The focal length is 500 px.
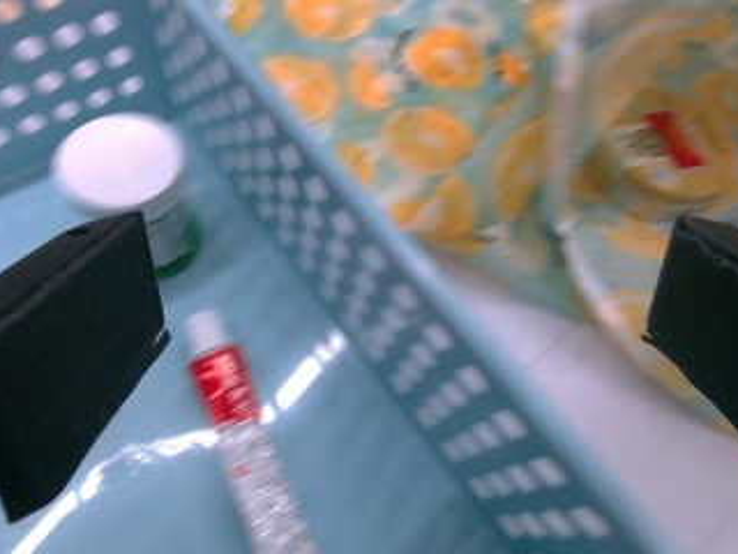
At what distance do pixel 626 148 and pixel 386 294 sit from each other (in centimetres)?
16.3

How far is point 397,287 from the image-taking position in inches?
5.74

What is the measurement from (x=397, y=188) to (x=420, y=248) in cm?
3.1

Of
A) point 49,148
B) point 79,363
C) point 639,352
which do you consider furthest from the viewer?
point 49,148

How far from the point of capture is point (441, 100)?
0.273m

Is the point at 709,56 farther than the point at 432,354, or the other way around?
the point at 709,56

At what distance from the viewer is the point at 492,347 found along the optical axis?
0.128 metres

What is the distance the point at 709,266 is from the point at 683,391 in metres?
0.173

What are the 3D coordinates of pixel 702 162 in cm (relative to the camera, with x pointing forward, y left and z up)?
(24.5, -16.5, 5.7)

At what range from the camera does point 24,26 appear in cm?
18.4

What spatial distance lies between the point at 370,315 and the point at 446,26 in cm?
21.1

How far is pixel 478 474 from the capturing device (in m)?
0.165

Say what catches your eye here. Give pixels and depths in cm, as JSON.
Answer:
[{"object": "little jar", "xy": [127, 185], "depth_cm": 16.6}, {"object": "small tube", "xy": [241, 455], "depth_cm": 16.6}, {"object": "basket", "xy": [425, 382], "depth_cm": 16.4}]

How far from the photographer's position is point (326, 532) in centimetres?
17.7

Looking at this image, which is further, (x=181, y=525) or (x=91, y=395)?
(x=181, y=525)

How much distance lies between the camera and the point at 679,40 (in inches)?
7.08

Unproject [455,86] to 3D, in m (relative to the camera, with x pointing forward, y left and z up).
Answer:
(0.279, -0.048, 0.107)

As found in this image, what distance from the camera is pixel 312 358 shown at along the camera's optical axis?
20.4 centimetres
